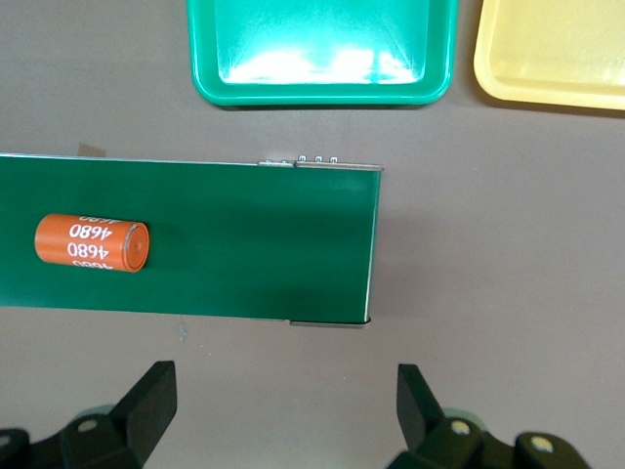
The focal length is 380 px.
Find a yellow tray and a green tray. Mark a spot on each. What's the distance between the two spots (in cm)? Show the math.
Yellow tray: pixel (543, 51), depth ≈ 37.3 cm
Green tray: pixel (271, 51), depth ≈ 37.8 cm
Difference across the image ≈ 27.1 cm
Depth difference = 37.8 − 37.3 = 0.5 cm
Total distance = √(difference across the image² + depth difference²) = √(27.1² + 0.5²) = 27.1 cm
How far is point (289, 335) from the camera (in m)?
0.455
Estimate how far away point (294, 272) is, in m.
0.361
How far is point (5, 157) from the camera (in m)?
0.341
